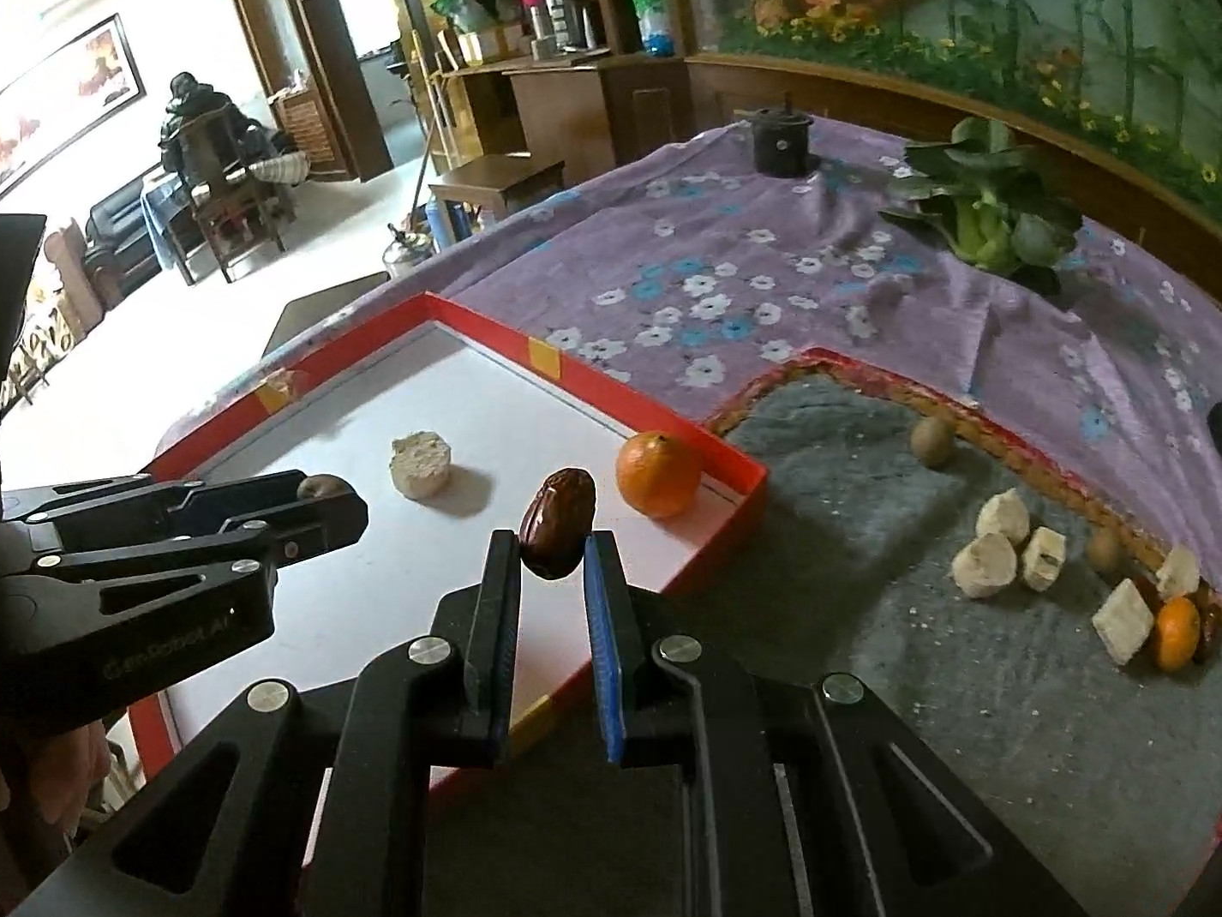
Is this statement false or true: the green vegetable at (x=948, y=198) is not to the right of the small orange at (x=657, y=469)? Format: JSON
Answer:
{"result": "false"}
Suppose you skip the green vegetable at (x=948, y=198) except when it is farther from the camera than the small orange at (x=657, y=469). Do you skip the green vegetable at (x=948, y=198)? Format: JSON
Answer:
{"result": "no"}
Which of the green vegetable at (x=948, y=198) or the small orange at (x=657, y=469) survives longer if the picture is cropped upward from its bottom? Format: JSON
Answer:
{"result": "the green vegetable"}
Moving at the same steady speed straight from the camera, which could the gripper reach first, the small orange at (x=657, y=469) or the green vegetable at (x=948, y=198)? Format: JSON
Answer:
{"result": "the small orange"}
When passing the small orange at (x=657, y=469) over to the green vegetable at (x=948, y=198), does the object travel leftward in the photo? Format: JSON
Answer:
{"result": "no"}
